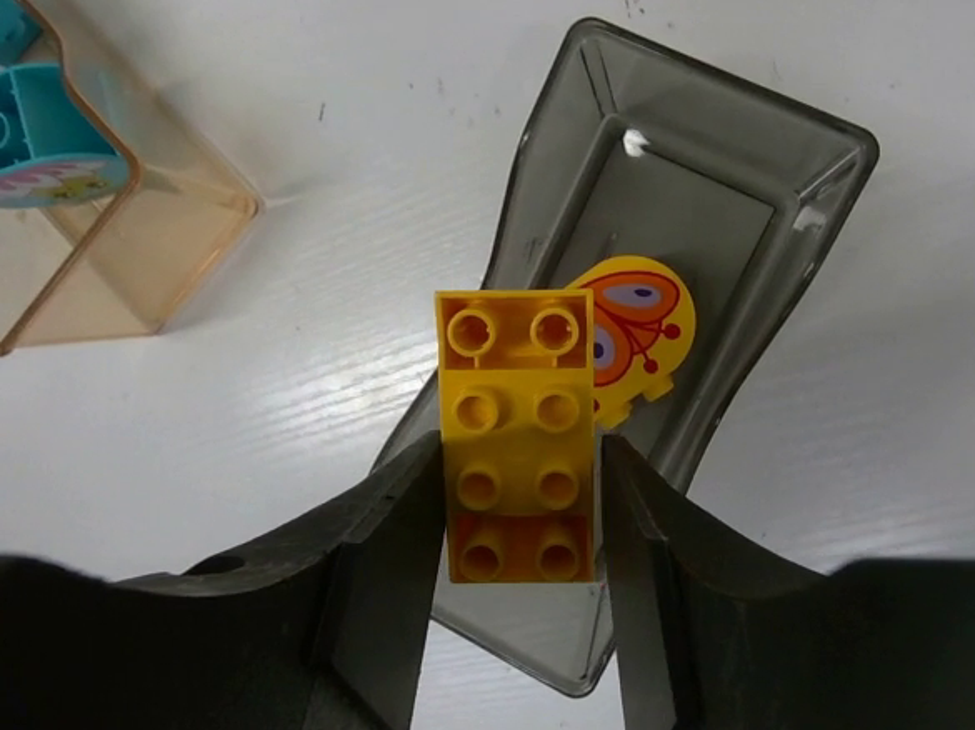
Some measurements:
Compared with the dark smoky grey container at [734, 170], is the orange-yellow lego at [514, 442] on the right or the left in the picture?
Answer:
Left.
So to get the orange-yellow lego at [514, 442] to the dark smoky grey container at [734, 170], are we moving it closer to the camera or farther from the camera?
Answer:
Farther.
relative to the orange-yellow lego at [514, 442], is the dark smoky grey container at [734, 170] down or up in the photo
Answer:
Up.
